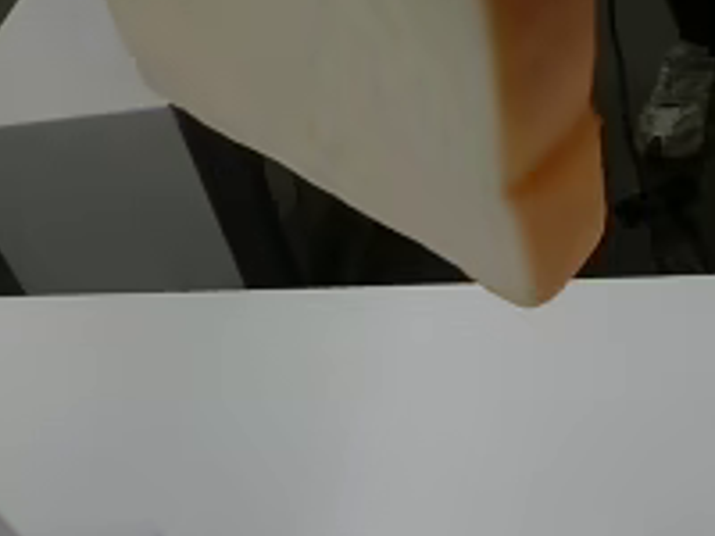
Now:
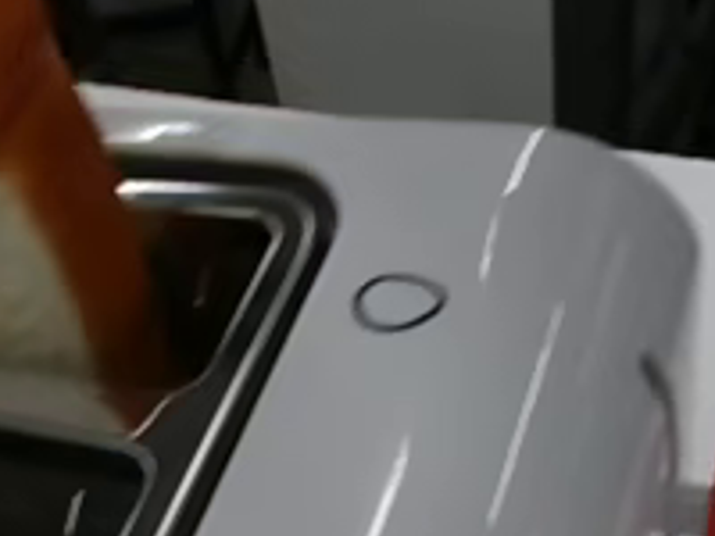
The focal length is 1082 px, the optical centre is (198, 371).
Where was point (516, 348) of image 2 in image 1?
out of view
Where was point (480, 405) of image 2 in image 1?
out of view
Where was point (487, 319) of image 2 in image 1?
out of view
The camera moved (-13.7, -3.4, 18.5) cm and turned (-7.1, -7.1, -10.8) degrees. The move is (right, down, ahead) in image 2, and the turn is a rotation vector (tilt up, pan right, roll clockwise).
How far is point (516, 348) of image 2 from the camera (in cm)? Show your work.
Match in image 1: out of view, so can't triangulate
Depth ~ 14.9 cm
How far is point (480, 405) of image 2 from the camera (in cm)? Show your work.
Match in image 1: out of view, so can't triangulate
Depth ~ 14.4 cm
